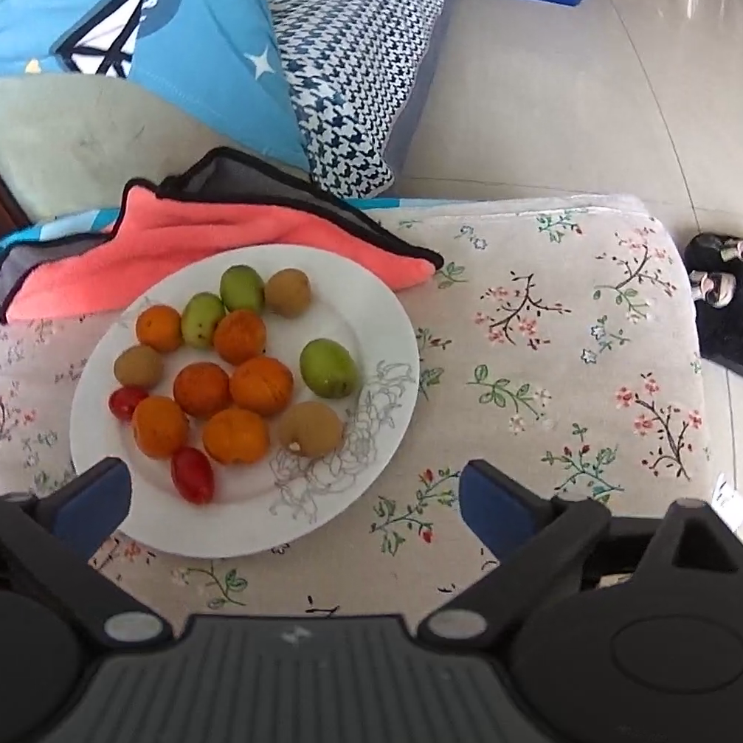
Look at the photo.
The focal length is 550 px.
Suppose a sheet of paper hides the photo's left half. Would most of the pink towel located at <160, 234> be hidden?
A) yes
B) no
Answer: A)
If a marble started at the pink towel located at <160, 234> and rolled straight toward the right edge of the photo, would it cross the photo's centre line?
A) no
B) yes
Answer: B)
